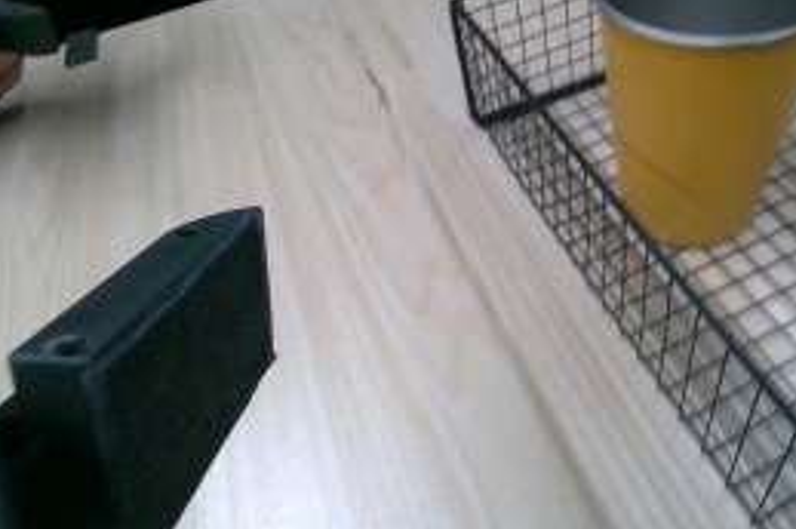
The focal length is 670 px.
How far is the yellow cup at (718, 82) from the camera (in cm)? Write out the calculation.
True size ≈ 7.2 cm
Endpoints: (600, 32), (790, 113)
Apparent size = √((790 - 600)² + (113 - 32)²) = 207 px
Depth = focal length × true size / apparent size = 670 × 7.2 / 207 = 23.3 cm
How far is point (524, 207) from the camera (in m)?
0.319
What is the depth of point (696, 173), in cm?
25.0
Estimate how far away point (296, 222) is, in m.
0.330
